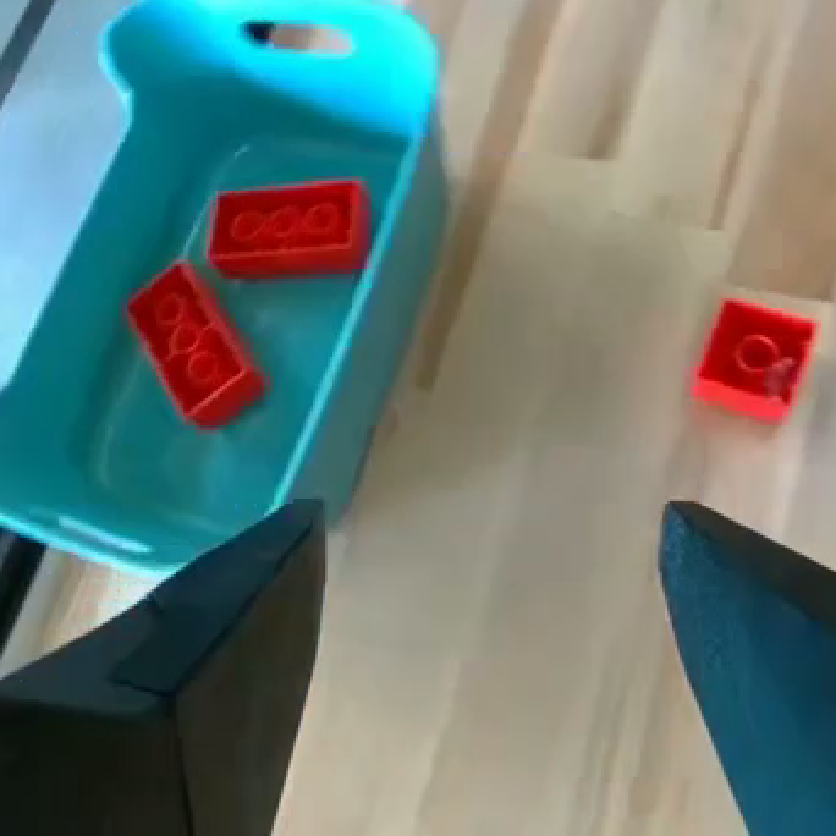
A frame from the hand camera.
How wide is the red cube located at x=749, y=380, for grasping purposes (metres)? Leave out the unit.
0.032

Seen from the camera, which is farther off, the small red block located at x=211, y=375 or the red cube located at x=749, y=380?
small red block

The teal bin located at x=69, y=455 is how far from the camera (metres)? Leave out the unit.
0.318

